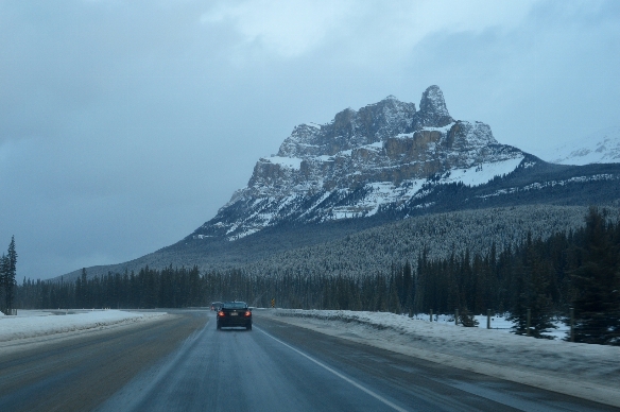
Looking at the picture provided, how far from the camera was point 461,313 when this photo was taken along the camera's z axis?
47.2m

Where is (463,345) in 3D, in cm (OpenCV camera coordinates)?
(497, 452, 2084)

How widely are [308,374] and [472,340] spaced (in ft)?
25.8

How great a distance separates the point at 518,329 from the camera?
37708mm

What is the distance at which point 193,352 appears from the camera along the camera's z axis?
20976 mm

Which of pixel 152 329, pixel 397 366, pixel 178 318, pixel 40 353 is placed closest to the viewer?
pixel 397 366

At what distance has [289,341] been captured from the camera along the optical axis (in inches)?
1067

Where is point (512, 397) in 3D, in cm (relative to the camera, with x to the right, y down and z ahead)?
(364, 345, 1160)

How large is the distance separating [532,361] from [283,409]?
335 inches

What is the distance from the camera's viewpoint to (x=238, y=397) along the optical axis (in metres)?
11.4

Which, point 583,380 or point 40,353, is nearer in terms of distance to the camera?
point 583,380

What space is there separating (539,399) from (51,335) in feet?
88.6

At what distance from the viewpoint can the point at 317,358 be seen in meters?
19.0

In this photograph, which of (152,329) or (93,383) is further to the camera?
(152,329)

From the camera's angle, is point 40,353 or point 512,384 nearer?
point 512,384

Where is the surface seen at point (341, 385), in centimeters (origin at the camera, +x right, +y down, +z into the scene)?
(63, 360, 1289)

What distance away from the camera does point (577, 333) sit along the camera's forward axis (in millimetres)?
24981

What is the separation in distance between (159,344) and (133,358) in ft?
19.4

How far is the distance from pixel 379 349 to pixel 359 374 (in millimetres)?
8471

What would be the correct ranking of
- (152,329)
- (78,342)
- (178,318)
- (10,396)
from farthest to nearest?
(178,318)
(152,329)
(78,342)
(10,396)

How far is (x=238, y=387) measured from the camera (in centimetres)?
1266

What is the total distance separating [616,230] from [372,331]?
128ft

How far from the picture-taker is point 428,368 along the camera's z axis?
16.4 m
